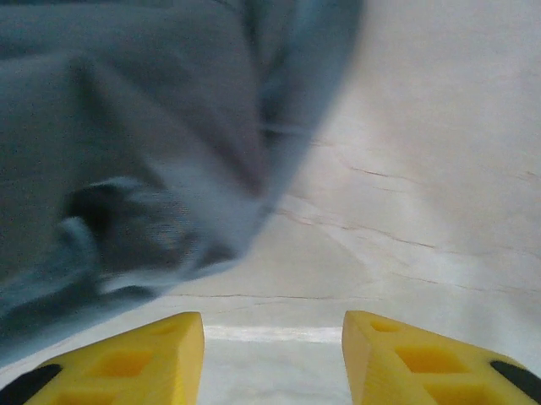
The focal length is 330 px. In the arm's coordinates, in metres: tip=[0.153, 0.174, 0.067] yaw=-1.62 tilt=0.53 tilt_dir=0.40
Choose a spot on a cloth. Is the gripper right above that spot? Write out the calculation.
Cloth: pixel (161, 120)
Where the gripper would land: (304, 281)
Gap right in the image ≈ -0.042 m
Gap up in the image ≈ 0.066 m
Image right, in the arm's axes = (cos(yaw), sin(yaw)) = (cos(-1.62), sin(-1.62)) = (-0.049, -0.999)
Image up, in the arm's axes = (-sin(yaw), cos(yaw)) = (0.999, -0.049)
Move = gap right * image right + gap up * image up = -0.042 * (-0.049, -0.999) + 0.066 * (0.999, -0.049) = (0.068, 0.039) m
New position = tip + move = (0.153, 0.174) + (0.068, 0.039) = (0.221, 0.213) m
Distance to move = sqrt(0.068^2 + 0.039^2) = 0.078 m
Lined up (within 0.02 m)? 0.078 >= 0.02, so no
